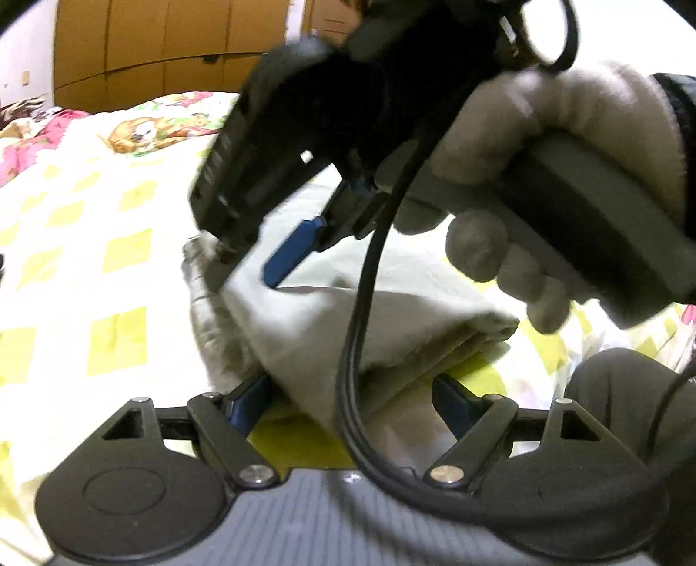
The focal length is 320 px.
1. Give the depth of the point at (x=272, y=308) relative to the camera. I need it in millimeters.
187 millimeters
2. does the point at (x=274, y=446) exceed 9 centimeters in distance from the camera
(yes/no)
yes
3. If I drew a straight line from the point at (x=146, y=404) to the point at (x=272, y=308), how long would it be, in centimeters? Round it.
11 centimeters
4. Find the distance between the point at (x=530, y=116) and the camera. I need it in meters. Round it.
0.07 meters
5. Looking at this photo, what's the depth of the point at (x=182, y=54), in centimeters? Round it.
146 centimeters
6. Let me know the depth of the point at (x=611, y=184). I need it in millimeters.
64 millimeters
